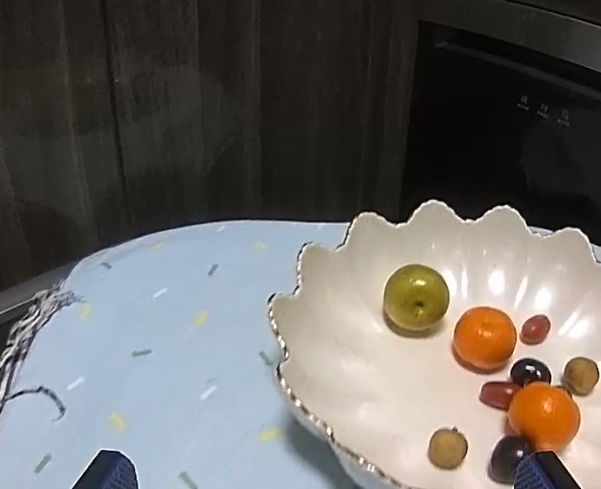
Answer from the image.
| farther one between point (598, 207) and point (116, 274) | Point (598, 207) |
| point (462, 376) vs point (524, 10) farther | Point (524, 10) |
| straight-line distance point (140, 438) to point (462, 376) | 220 millimetres |
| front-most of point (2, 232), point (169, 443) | Point (169, 443) |
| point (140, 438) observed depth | 309 millimetres |
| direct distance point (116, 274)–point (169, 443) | 193 millimetres |
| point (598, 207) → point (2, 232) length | 646 millimetres |
